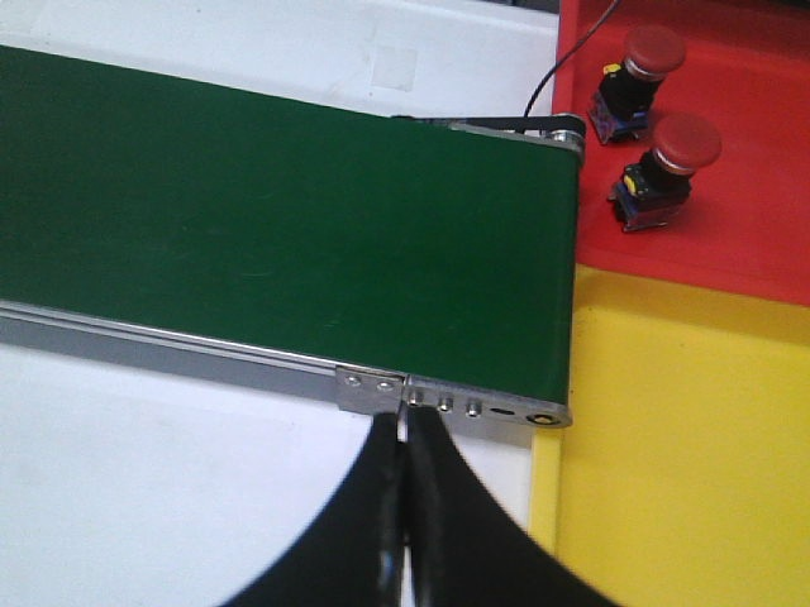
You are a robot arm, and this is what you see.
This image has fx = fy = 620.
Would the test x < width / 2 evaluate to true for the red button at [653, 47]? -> no
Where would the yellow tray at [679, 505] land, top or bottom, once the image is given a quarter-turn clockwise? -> bottom
